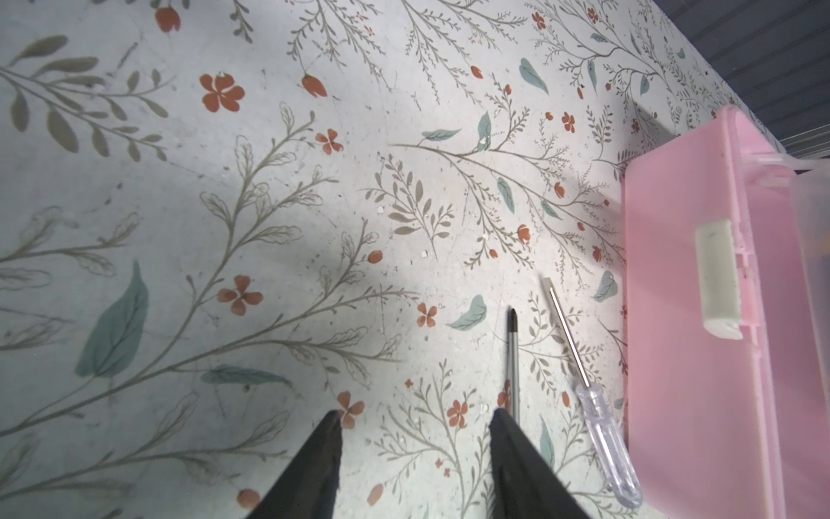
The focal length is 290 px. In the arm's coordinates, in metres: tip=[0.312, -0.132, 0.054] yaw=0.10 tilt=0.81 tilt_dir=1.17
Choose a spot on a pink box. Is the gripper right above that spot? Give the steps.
Pink box: at (674, 315)
Spot straight below the gripper: (370, 401)
Error right in the picture ~ 0.200 m
Error up in the picture ~ 0.036 m
Picture right, in the arm's axes = (cos(yaw), sin(yaw)) = (cos(0.10), sin(0.10)) = (0.995, 0.100)
Picture up, in the arm's axes = (-sin(yaw), cos(yaw)) = (-0.100, 0.995)
Move = error right * picture right + error up * picture up = 0.200 * (0.995, 0.100) + 0.036 * (-0.100, 0.995) = (0.195, 0.056) m
Target = tip + move = (0.312, -0.132) + (0.195, 0.056) = (0.507, -0.076) m
Distance to move = sqrt(0.195**2 + 0.056**2) = 0.203 m
Lined up (within 0.02 m)? 0.203 >= 0.02, so no
